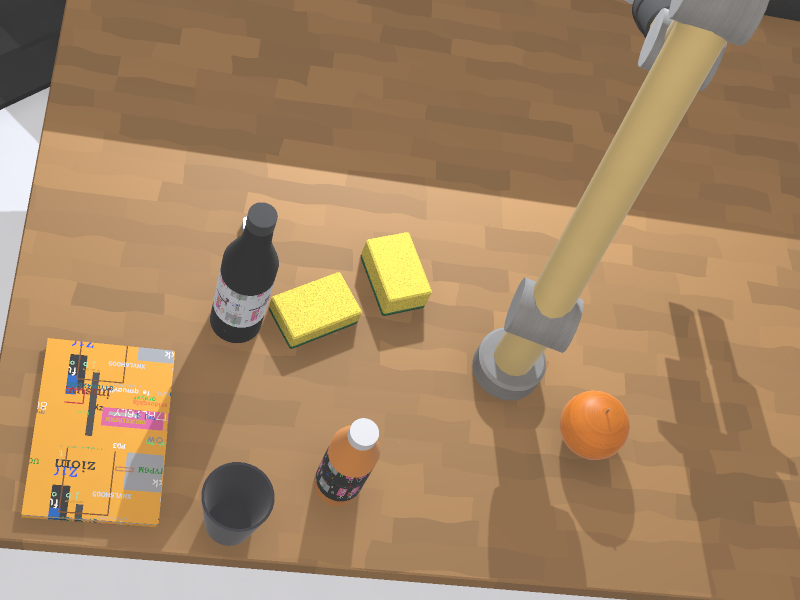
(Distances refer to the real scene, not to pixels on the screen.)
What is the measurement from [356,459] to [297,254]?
1.092ft

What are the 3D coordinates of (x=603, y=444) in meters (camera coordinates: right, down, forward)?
(0.230, 0.163, 1.433)

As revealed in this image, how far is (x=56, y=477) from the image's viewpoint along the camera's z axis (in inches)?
52.03

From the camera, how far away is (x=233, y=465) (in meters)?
1.30

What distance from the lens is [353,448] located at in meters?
1.28

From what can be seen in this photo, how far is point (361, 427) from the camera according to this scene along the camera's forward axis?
1275mm

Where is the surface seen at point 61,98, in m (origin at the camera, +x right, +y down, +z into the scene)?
(-0.416, -0.247, 1.556)

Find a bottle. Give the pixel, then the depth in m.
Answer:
(348, 462), 1.292 m

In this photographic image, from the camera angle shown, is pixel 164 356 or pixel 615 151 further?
pixel 164 356

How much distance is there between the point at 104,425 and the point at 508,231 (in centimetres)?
56.8

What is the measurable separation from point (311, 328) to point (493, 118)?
0.43 m

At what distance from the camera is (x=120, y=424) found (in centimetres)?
136.5

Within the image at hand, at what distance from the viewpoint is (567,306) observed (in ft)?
4.44

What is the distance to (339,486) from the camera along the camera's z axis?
4.390 ft

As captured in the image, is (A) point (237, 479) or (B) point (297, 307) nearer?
(A) point (237, 479)

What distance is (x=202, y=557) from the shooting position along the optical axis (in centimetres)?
133.0

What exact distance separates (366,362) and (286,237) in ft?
0.61

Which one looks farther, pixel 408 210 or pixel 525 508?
pixel 408 210
